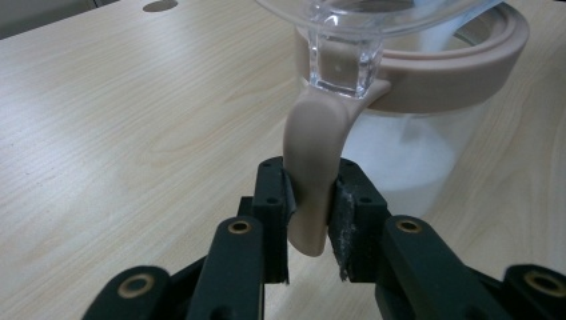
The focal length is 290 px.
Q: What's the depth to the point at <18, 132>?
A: About 0.220 meters
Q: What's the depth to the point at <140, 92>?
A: About 0.250 meters
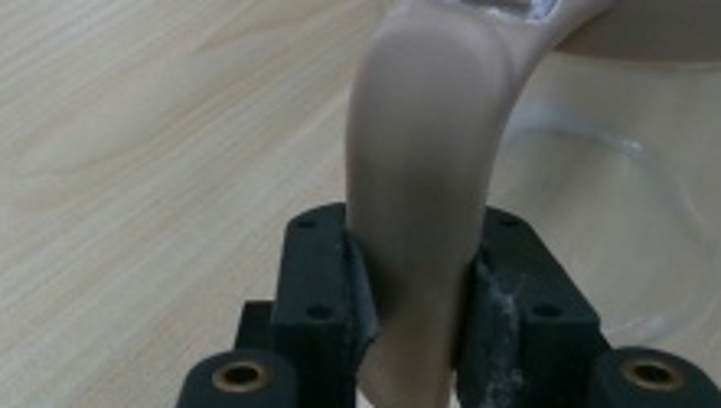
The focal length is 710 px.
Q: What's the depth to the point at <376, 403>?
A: About 0.096 meters
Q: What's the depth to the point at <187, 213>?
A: About 0.180 meters
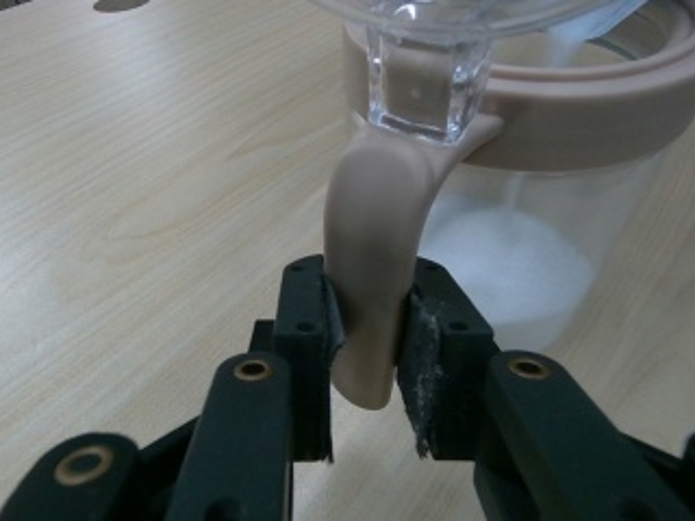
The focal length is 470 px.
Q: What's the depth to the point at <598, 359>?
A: About 0.151 meters
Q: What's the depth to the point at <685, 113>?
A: About 0.091 meters
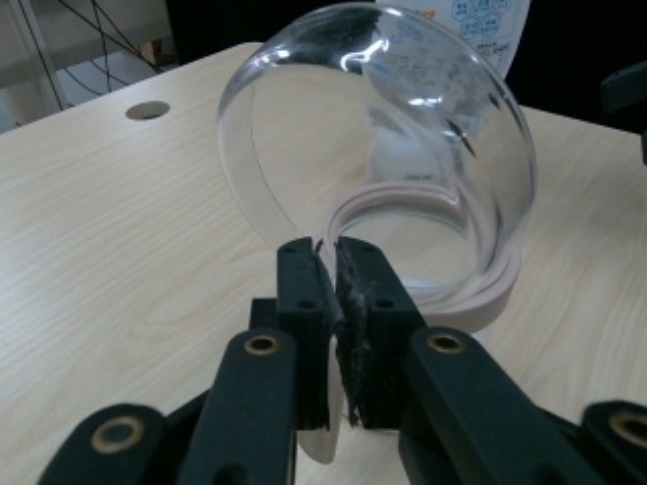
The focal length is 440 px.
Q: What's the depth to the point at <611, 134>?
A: About 0.435 meters
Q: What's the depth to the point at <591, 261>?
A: About 0.301 meters
